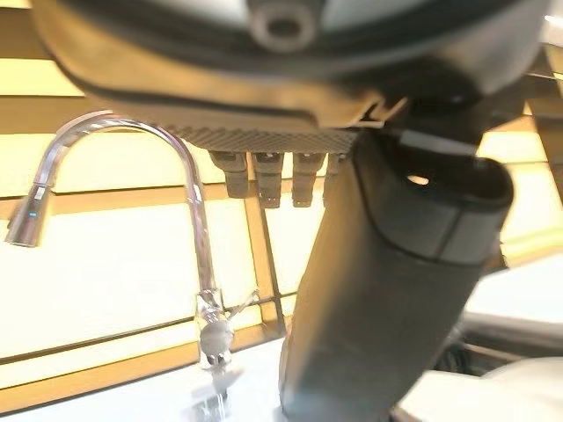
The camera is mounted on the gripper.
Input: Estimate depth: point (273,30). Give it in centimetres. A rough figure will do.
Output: 4 centimetres
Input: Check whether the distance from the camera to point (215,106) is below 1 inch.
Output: no
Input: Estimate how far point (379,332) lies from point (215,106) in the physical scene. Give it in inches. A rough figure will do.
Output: 3 inches
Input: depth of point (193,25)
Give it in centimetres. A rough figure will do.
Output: 4 centimetres
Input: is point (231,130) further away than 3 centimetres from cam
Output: yes
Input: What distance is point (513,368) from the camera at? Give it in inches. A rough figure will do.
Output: 12 inches
